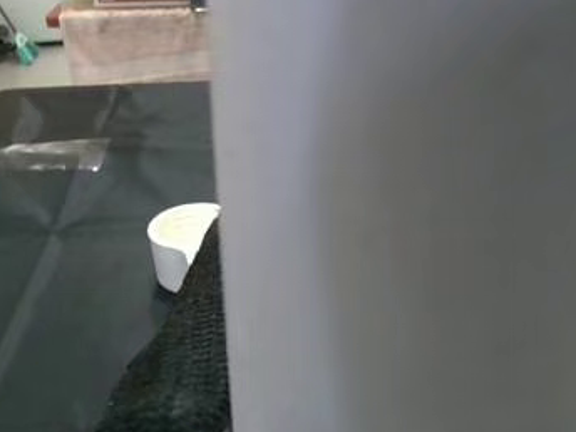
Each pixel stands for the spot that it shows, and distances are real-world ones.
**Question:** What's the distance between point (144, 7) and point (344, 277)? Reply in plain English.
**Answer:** 1233mm or so.

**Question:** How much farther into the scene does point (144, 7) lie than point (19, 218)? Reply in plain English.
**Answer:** Depth difference is 708mm.

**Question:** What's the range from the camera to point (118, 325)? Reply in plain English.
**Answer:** Its depth is about 383mm.

